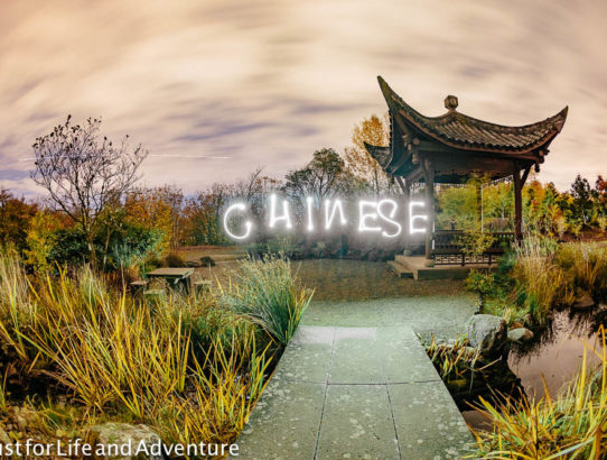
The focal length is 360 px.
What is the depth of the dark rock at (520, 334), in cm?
477.7
